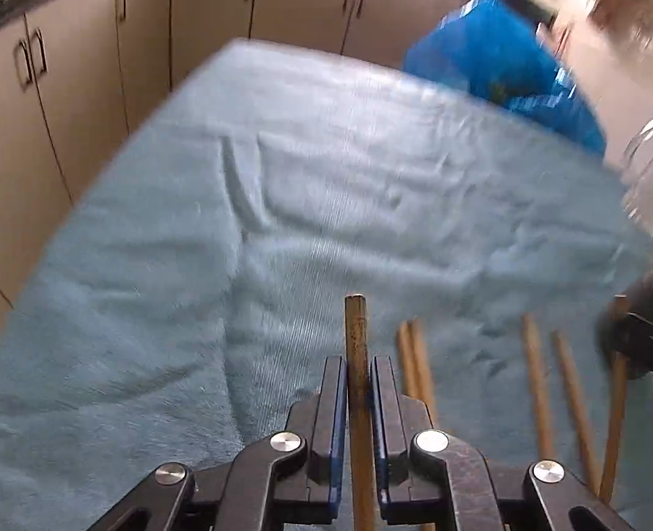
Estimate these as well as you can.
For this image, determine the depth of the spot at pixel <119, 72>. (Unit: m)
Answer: 1.038 m
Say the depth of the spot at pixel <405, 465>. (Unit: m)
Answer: 0.073 m
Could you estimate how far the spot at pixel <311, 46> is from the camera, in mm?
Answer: 1275 mm
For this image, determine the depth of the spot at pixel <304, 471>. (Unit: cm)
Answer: 7.5 cm
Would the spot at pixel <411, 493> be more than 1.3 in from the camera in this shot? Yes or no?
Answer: yes
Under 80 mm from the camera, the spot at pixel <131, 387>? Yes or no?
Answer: no
